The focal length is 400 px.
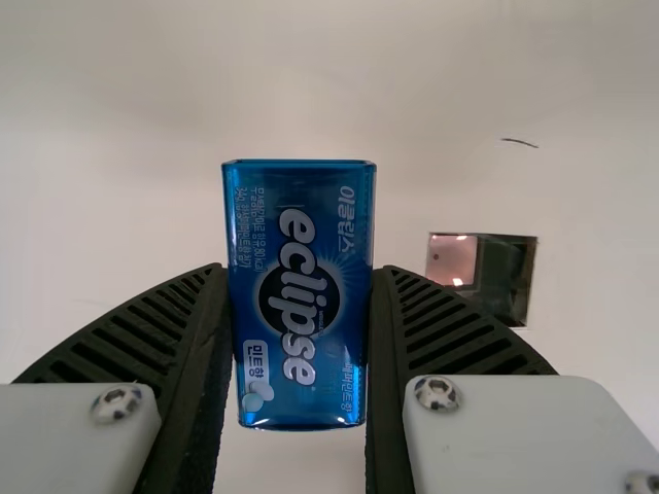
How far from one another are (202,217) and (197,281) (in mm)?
115

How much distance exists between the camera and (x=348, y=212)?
0.341 feet

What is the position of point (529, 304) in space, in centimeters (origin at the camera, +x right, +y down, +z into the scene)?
(12.6, 4.0, 25.1)

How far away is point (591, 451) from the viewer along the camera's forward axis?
5.7 cm

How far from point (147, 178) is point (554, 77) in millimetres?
234

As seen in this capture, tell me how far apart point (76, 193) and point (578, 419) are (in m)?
0.235

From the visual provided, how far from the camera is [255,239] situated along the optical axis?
0.105 meters

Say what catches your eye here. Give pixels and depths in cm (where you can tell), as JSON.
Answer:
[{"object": "scanner window", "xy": [483, 276]}, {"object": "blue box", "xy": [300, 220], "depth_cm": 10.4}]

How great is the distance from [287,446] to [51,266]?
0.173m

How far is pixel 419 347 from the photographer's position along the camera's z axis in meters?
0.090

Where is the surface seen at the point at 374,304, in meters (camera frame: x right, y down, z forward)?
(0.012, 0.017, 0.106)

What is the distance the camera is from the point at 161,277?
0.224m

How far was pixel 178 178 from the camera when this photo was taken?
0.216 metres

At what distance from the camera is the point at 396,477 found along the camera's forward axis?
61 millimetres

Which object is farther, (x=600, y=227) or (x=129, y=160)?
(x=600, y=227)

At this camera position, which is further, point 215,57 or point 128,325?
point 215,57

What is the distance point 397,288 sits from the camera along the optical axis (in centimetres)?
11.1
